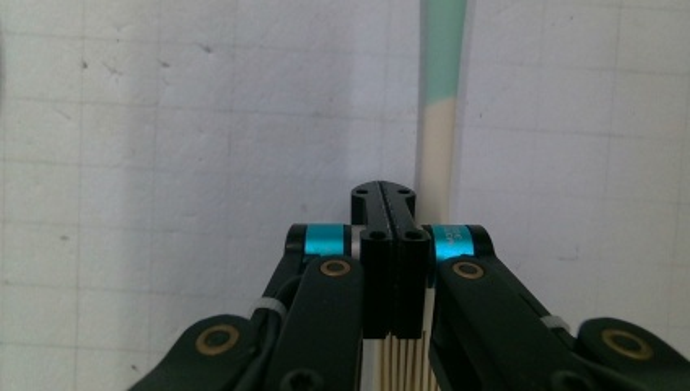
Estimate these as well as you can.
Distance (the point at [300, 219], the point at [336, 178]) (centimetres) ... 1.7
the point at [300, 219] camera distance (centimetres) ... 11.2
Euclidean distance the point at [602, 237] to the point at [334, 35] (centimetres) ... 10.7
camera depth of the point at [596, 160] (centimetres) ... 11.1
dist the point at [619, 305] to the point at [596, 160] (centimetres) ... 4.8
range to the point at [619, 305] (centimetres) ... 11.4
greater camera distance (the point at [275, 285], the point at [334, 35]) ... point at [334, 35]
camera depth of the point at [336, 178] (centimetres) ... 11.2
